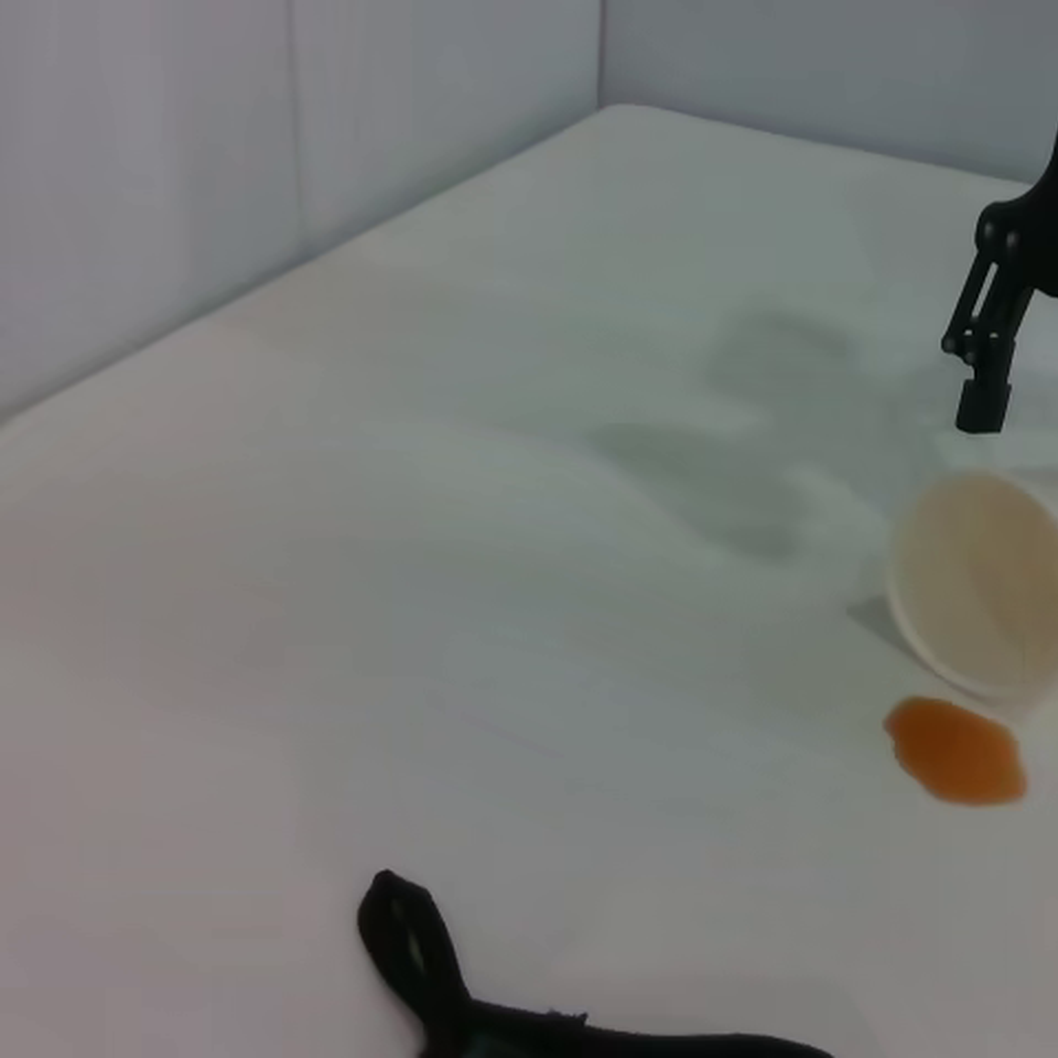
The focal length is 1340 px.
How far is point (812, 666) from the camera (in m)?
0.420
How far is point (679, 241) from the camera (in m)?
0.726
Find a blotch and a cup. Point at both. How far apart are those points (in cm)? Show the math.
Blotch: at (955, 750), depth ≈ 39.5 cm
Cup: at (1003, 583), depth ≈ 42.3 cm
Difference in the image plane ≈ 5.3 cm
Depth difference = 42.3 − 39.5 = 2.8 cm
Distance = √(difference in the image plane² + depth difference²) = √(5.3² + 2.8²) = 6.0 cm
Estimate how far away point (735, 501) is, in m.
0.501
